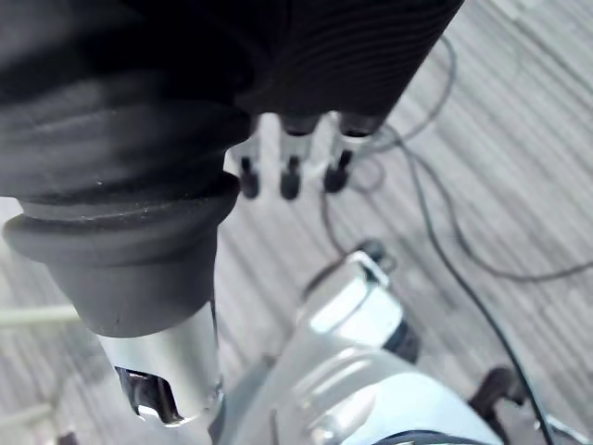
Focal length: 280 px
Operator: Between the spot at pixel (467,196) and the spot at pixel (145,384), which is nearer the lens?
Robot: The spot at pixel (145,384)
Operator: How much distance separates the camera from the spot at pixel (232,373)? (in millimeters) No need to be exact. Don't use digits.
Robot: Six hundred forty-nine millimetres
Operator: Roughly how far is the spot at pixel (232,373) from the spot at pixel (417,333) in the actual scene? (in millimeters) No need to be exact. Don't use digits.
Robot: Four hundred seventeen millimetres
